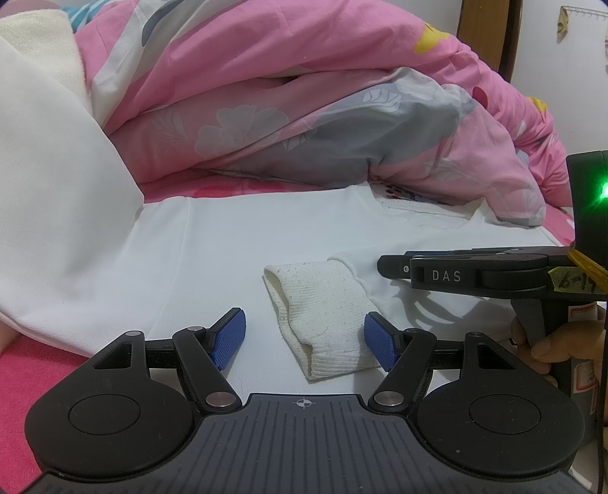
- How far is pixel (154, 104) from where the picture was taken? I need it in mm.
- 227 mm
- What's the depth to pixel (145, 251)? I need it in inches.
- 7 in
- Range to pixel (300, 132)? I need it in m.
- 0.30 m
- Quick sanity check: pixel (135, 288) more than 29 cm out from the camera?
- no
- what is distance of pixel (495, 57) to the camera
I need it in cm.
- 138 cm
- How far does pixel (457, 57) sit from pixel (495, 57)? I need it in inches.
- 77 in
